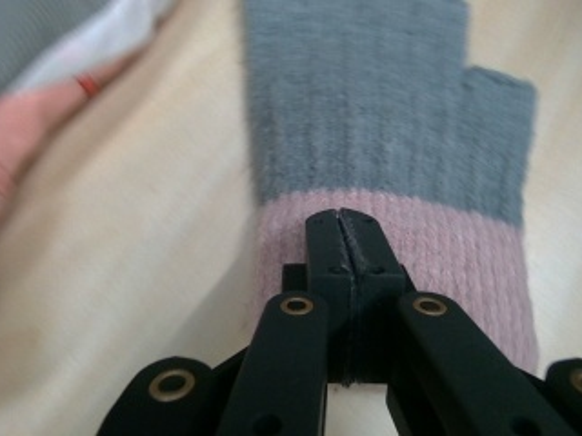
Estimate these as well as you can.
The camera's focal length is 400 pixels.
camera depth of the spot at pixel column 531, row 148	0.15 m
depth to the spot at pixel column 570, row 344	0.12 m
foreground pick, the spot at pixel column 146, row 88 vs the spot at pixel column 335, row 200	The spot at pixel column 335, row 200
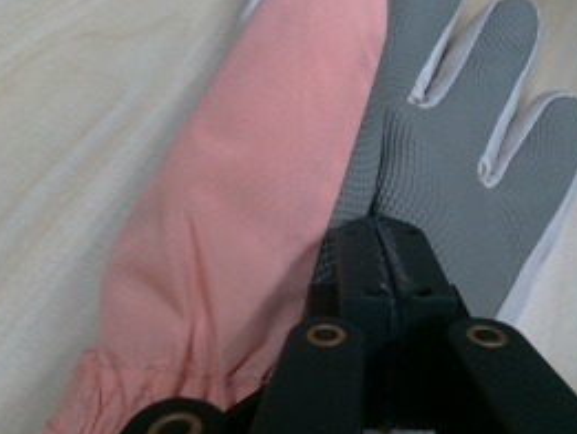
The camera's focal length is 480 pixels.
camera depth of the spot at pixel column 341, row 58	0.13 m
depth to the spot at pixel column 551, row 102	0.15 m
foreground pick, the spot at pixel column 571, row 87 vs the spot at pixel column 257, row 300	The spot at pixel column 257, row 300
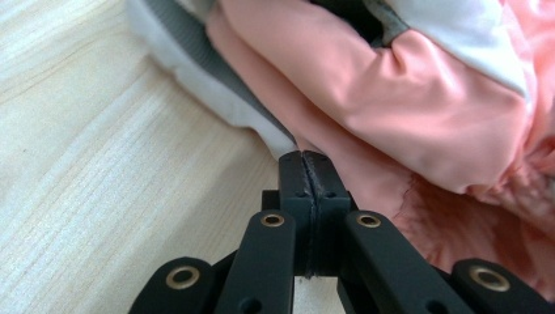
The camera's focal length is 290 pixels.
camera depth of the spot at pixel column 64, row 191	0.11 m
depth to the spot at pixel column 286, row 98	0.11 m
foreground pick, the spot at pixel column 373, row 253 vs the spot at pixel column 249, row 71	The spot at pixel column 373, row 253
